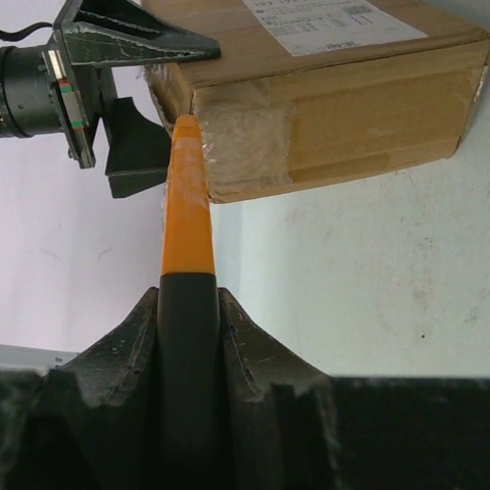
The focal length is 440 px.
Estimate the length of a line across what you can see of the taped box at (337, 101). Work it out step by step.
Physical size ~ 18.9 cm
Edge pixels: (155, 101), (476, 101)
Size in pixels = 476 - 155 = 321 px
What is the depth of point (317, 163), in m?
0.253
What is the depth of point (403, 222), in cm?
31.2
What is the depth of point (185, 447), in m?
0.086
